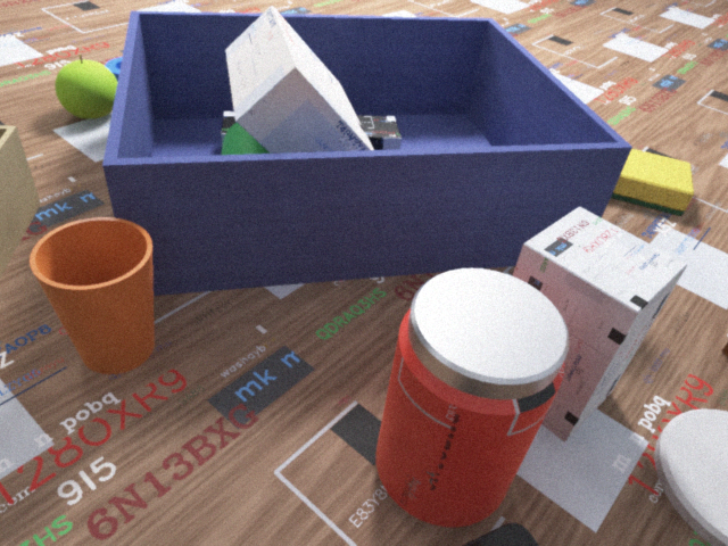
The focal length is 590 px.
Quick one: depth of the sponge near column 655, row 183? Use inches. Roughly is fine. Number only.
24

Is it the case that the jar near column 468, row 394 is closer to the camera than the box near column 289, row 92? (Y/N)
Y.

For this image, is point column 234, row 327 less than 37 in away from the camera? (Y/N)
Y.

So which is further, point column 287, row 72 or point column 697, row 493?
point column 287, row 72

